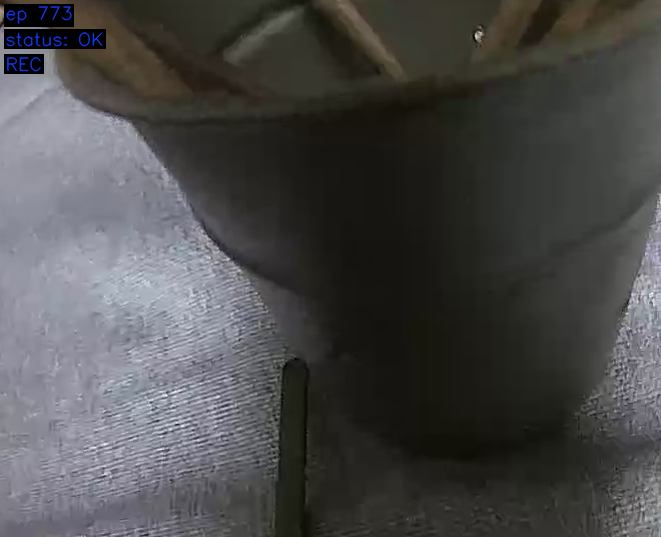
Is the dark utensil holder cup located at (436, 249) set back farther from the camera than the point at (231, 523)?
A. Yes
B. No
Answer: B
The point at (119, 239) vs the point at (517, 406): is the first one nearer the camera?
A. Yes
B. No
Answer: B
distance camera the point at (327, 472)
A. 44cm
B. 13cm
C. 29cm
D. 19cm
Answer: B
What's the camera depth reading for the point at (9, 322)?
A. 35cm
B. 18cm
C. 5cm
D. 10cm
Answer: B
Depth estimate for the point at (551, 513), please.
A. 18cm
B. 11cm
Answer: B
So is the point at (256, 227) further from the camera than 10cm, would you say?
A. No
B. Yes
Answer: A
